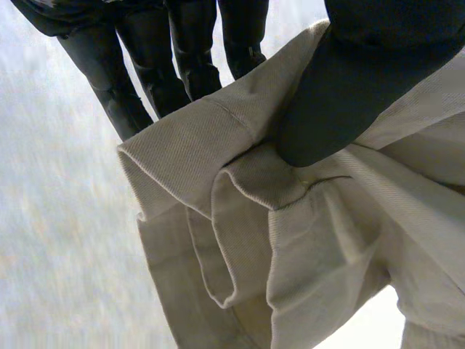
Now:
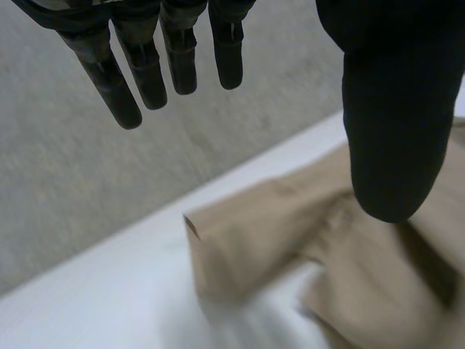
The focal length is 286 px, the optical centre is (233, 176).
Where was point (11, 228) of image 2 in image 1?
out of view
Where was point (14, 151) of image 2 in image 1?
[79, 310]
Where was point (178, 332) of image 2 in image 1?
out of view
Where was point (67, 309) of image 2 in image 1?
out of view
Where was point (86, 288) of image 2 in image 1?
out of view
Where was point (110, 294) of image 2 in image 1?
out of view
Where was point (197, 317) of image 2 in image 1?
out of view
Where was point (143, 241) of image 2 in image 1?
out of view
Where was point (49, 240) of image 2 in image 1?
out of view
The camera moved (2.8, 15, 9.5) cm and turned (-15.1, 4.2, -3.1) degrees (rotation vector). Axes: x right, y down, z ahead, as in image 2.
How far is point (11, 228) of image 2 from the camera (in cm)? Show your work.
Same point in image 1: out of view, so can't triangulate
Depth by eye ≈ 55.3 cm
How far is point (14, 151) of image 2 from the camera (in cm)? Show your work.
Same point in image 1: (79, 310)
Lens distortion: small
Without the rotation = (79, 310) rotated by (15.1, -4.2, 3.1) degrees = (60, 222)
Disparity in y = 222 - 151 = 71 px
Pixels from centre = 222 - 176 = 46 px
Depth = (focal length · move down - pixels from centre · move ahead) / disparity = (286 · 15 - 46 · 9.5) / 71 = (4290 - 437) / 71 = 3853 / 71 = 54.3 cm
